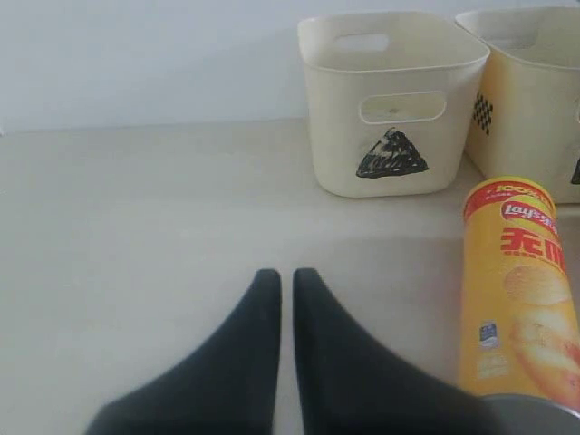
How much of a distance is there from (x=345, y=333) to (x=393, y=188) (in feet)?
1.323

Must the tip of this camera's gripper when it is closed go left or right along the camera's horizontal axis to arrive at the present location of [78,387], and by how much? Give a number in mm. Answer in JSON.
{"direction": "left", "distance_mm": 144}

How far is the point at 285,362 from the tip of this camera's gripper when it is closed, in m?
0.208

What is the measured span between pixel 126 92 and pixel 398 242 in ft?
1.506

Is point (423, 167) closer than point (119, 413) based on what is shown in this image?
No

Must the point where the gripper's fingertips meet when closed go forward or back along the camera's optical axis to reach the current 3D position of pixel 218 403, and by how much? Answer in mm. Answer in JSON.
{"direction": "back", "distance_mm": 64}

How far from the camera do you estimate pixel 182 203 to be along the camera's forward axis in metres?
0.494

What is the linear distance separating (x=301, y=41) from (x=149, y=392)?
1.593ft

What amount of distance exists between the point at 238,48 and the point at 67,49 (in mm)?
235

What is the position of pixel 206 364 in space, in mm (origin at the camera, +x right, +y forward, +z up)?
(-13, 70, -26)

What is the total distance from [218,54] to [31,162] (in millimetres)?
289

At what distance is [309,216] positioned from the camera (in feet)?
1.513

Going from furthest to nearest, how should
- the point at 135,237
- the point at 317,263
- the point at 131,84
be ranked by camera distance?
1. the point at 131,84
2. the point at 135,237
3. the point at 317,263

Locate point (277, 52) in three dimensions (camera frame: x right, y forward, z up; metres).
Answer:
(-0.015, 0.627, 0.203)

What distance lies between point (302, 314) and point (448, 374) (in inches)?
9.90

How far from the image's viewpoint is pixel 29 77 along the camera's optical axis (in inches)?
25.22

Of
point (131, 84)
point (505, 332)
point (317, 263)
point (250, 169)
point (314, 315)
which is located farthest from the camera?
point (131, 84)

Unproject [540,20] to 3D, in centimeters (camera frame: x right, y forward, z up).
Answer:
(31.6, 56.4, 22.1)

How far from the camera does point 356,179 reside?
463mm

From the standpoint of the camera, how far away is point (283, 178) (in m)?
0.529

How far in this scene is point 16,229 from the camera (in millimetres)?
464

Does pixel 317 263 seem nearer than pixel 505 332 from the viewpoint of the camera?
No

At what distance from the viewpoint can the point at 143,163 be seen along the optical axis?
1.899ft

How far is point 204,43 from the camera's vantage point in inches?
24.35

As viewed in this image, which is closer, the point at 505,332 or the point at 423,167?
the point at 505,332

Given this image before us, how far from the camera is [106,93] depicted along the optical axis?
0.658 meters

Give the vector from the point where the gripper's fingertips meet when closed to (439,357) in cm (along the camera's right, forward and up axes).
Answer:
(10.3, 19.1, -7.9)
